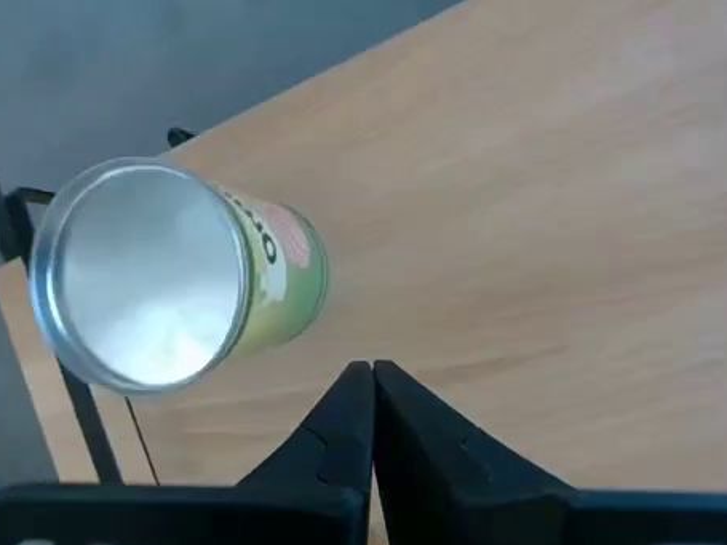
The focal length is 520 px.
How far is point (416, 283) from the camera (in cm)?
22.3
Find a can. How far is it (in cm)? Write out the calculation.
Pixel: (178, 282)
Edge pixels: (133, 392), (211, 184)
Apparent size = √((211 − 133)² + (392 − 184)²) = 222 px
Actual size ≈ 6.3 cm
Distance = focal length × actual size ÷ apparent size = 520 × 6.3 ÷ 222 = 14.8 cm
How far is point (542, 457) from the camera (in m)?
0.213
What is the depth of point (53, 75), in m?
1.432
